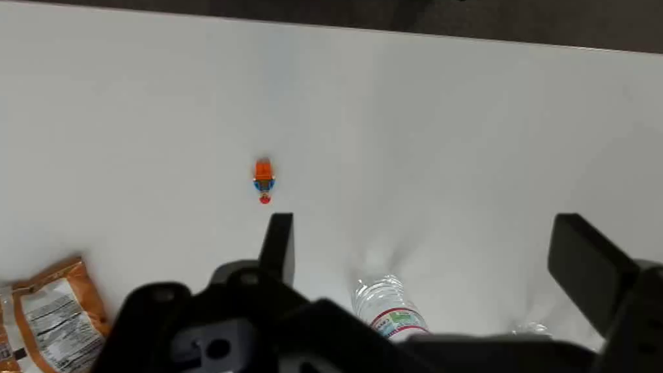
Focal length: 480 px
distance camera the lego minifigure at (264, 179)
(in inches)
20.2 in
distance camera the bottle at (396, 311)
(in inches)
18.4 in
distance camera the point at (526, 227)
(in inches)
22.8 in
